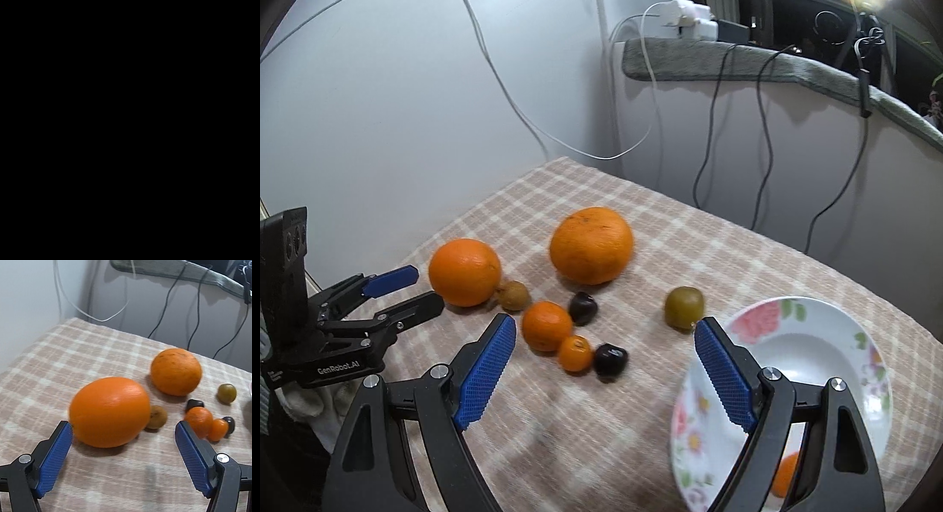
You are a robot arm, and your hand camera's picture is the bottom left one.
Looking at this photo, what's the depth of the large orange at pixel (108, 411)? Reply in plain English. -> Estimated at 5.2 inches.
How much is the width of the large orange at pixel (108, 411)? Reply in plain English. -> Something like 2.8 inches.
